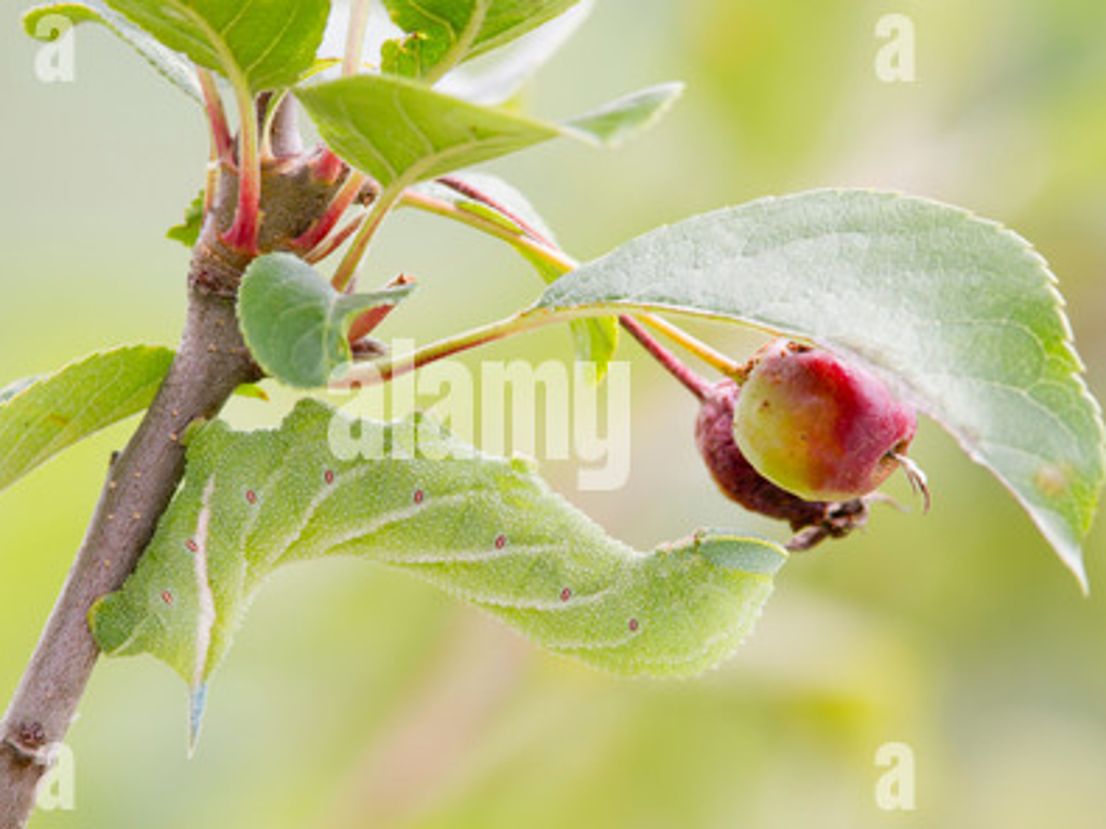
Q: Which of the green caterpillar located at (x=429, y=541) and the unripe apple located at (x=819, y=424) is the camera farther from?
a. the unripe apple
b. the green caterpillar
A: b. the green caterpillar
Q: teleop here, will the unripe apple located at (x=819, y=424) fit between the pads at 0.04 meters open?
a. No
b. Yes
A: b. Yes
